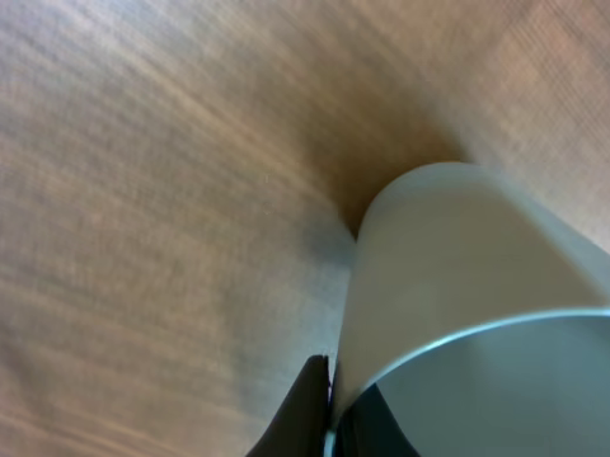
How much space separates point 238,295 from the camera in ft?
0.511

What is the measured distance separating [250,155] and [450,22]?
0.073 meters

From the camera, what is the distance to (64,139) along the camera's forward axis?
126 mm

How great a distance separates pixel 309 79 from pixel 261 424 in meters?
0.148

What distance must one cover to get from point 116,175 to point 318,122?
0.213 feet

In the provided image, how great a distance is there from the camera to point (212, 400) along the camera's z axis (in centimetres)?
17.7

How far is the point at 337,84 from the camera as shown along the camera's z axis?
0.126m

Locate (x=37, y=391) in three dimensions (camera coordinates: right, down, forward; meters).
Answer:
(-0.103, 0.063, 0.166)

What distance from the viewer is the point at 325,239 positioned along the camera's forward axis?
5.86 inches

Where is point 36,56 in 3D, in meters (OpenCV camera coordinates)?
(-0.072, -0.046, 0.117)

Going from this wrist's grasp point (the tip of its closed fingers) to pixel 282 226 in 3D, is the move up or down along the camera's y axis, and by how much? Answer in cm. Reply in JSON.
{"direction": "up", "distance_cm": 3.5}

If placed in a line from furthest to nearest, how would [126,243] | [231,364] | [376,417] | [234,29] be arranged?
[231,364] > [126,243] > [234,29] > [376,417]

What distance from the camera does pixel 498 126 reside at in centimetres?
13.6

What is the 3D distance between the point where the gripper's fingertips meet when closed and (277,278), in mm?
63

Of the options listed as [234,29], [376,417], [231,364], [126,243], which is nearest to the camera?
[376,417]

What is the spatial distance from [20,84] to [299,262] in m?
0.098

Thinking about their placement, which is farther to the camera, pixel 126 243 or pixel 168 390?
pixel 168 390

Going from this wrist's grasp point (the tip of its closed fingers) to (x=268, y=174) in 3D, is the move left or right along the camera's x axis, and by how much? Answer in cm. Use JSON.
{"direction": "left", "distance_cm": 1.8}

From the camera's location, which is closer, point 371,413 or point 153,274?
point 371,413

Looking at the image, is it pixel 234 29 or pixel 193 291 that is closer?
pixel 234 29

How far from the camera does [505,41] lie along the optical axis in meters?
0.124

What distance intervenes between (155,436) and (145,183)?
116mm

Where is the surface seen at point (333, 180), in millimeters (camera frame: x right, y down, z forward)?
(10, -16, 140)

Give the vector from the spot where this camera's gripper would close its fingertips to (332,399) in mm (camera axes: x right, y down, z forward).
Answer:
(-2, -4, -23)

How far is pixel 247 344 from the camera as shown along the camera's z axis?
0.166m

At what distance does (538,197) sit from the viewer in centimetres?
14.9

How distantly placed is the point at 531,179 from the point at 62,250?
165 mm
